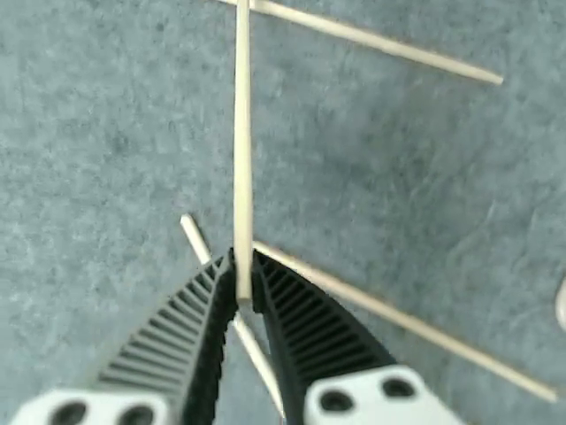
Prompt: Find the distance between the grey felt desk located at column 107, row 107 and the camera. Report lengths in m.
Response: 0.216 m

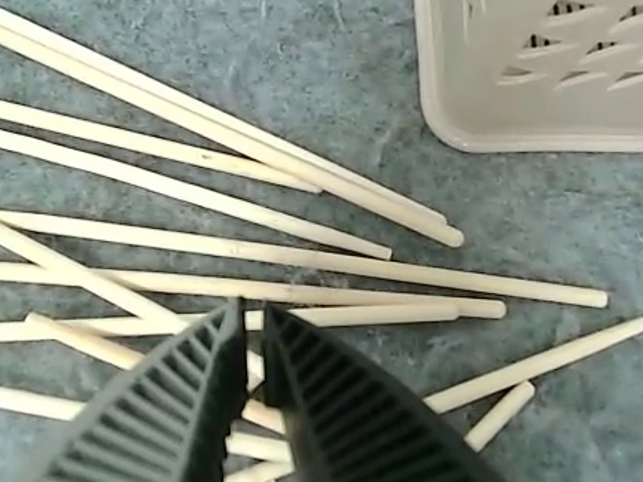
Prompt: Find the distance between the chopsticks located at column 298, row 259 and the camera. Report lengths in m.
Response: 0.211 m

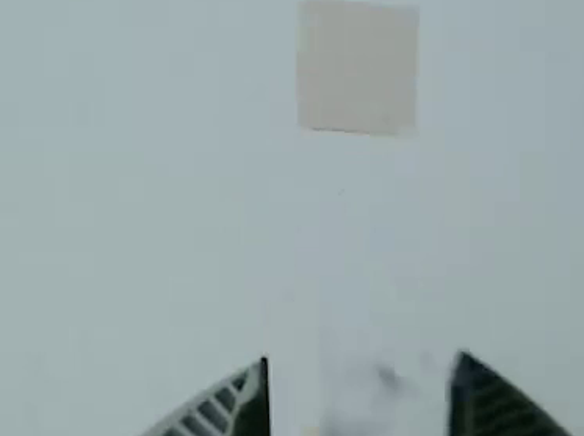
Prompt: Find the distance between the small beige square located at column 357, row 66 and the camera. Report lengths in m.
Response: 0.304 m

